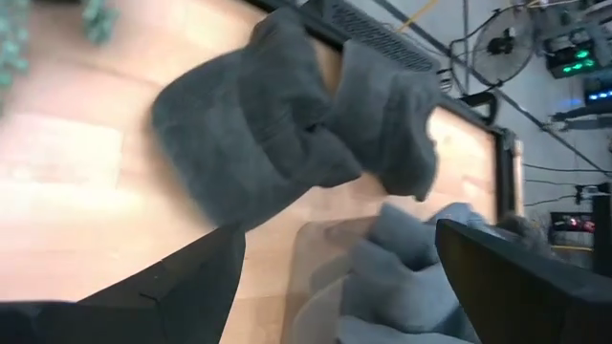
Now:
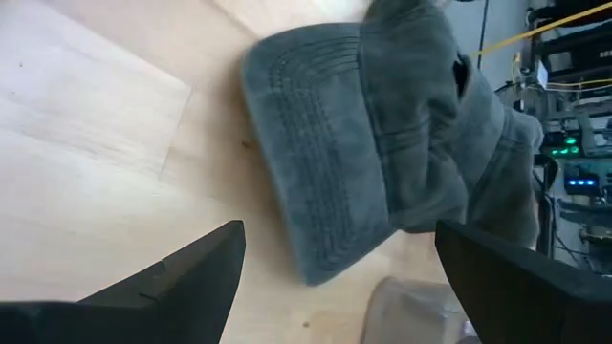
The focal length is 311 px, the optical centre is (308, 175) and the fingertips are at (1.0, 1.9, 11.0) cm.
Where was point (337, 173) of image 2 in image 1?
[223, 164]
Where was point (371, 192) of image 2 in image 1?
[256, 170]
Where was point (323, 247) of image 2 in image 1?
[226, 210]
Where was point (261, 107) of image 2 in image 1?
[163, 135]
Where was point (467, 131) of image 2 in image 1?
[350, 104]
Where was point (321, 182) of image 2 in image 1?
[212, 172]
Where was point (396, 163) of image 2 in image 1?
[272, 146]
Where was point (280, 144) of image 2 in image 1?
[178, 155]
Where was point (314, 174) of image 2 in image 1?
[205, 169]
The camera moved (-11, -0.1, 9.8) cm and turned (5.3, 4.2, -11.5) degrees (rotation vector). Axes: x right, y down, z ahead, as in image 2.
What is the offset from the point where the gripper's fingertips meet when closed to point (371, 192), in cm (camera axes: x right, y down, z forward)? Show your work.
In image 1: (256, 170)
Lens distortion: small
Without the rotation = (256, 170) rotated by (-5.3, -4.2, 11.5) degrees = (231, 186)
Shift in x = 231 − 371 = -140 px
Pixels from centre = 231 − 308 = -77 px
Depth = (focal length × move right − pixels from centre × move ahead) ÷ shift = (311 × (-11) − (-77) × 9.8) ÷ (-140) = (-3421 − (-754.6)) ÷ (-140) = -2666.4 ÷ (-140) = 19.0 cm
Right of the camera = (x − centre x) × depth ÷ focal length = (371 − 308) × 19.0 ÷ 311 = 3.8 cm
Down from the camera = (y − centre y) × depth ÷ focal length = (192 − 175) × 19.0 ÷ 311 = 1.0 cm
Offset = (right, down, depth) − fingertips = (3.8, 1.0, 19.0) − (1.0, 1.9, 11.0) = (2.8, -0.9, 8.0) cm
Would the fingertips close on that exact spot? no
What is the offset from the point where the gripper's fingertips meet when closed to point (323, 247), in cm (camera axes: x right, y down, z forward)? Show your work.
In image 1: (226, 210)
Lens distortion: small
Without the rotation = (226, 210) rotated by (-5.3, -4.2, 11.5) degrees = (192, 220)
Shift in x = 192 − 323 = -131 px
Pixels from centre = 192 − 308 = -116 px
Depth = (focal length × move right − pixels from centre × move ahead) ÷ shift = (311 × (-11) − (-116) × 9.8) ÷ (-131) = (-3421 − (-1136.8)) ÷ (-131) = -2284.2 ÷ (-131) = 17.4 cm
Right of the camera = (x − centre x) × depth ÷ focal length = (323 − 308) × 17.4 ÷ 311 = 0.8 cm
Down from the camera = (y − centre y) × depth ÷ focal length = (247 − 175) × 17.4 ÷ 311 = 4.0 cm
Offset = (right, down, depth) − fingertips = (0.8, 4.0, 17.4) − (1.0, 1.9, 11.0) = (-0.2, 2.1, 6.4) cm
Would the fingertips close on that exact spot? no
